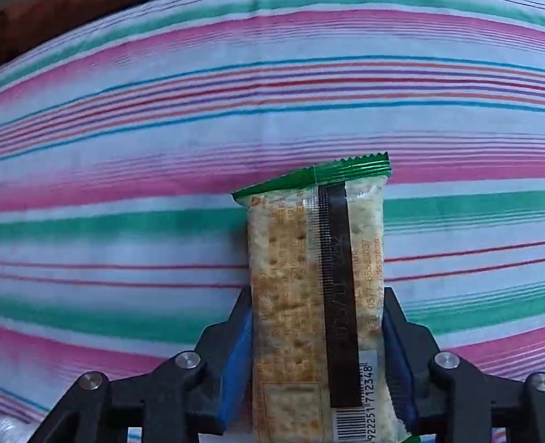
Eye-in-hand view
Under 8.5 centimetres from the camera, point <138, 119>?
No.

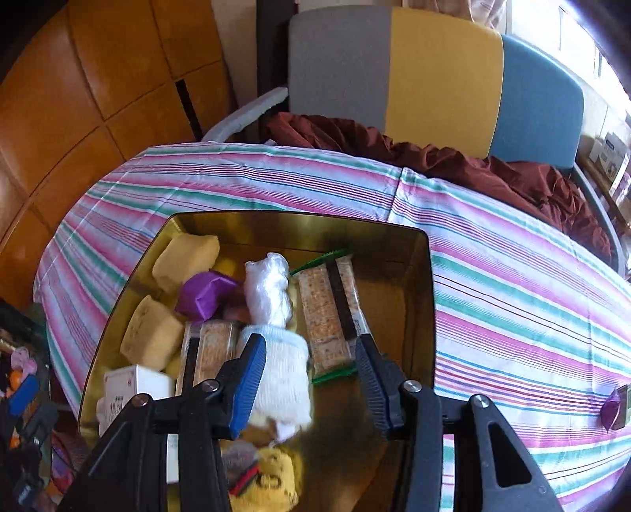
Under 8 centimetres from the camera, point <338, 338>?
No.

